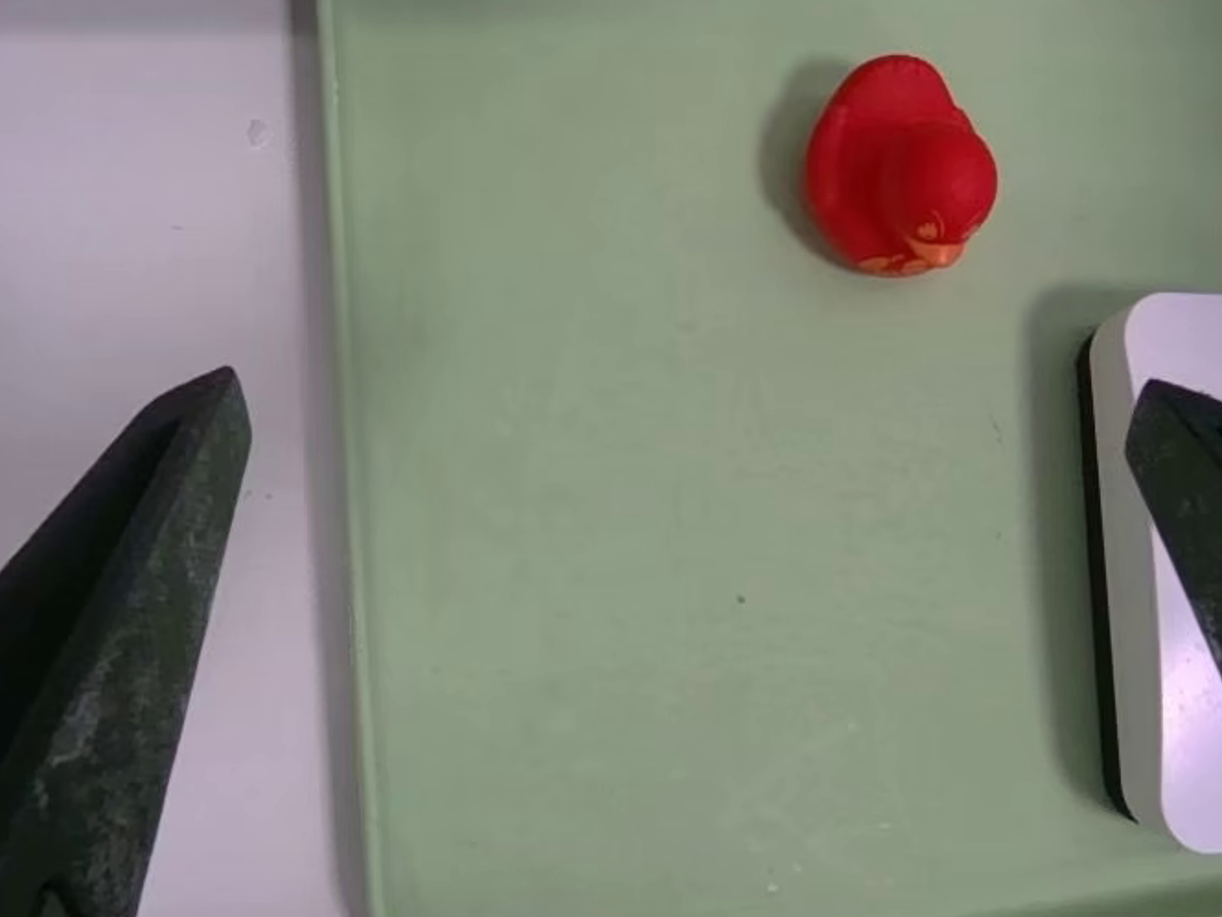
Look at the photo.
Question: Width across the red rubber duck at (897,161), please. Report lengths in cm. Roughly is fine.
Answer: 4

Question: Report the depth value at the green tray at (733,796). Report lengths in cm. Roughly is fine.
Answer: 27

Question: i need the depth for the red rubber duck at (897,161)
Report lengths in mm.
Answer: 261

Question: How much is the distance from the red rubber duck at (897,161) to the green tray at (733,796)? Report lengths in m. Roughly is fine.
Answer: 0.15

